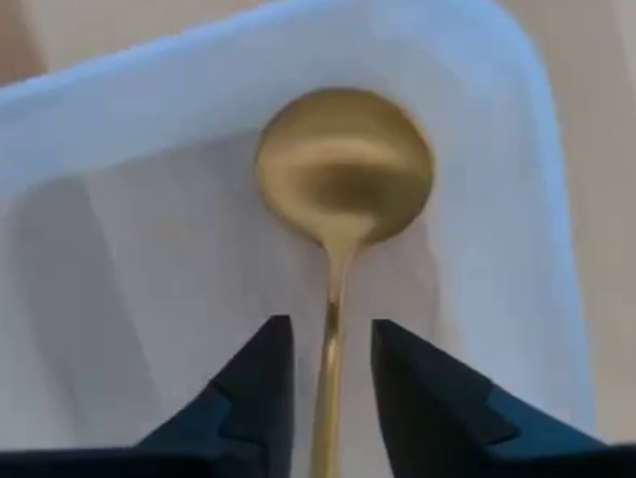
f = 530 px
The bin at pixel (93, 200) has a depth from the camera of 14.2 cm.
The z-distance from the camera to point (487, 18) is 12.8 cm.
Between point (565, 188) and the bin at pixel (93, 200), the distance is 12.5 cm.
The range from the camera to point (373, 460) is 15.2 cm.
The distance between the lens and point (42, 166) is 14.1 cm.
Measured point to point, point (373, 460) and point (353, 213) are 7.7 cm apart.
Point (99, 91) is at a depth of 13.7 cm.
Point (551, 305) sits 14.1 cm from the camera.
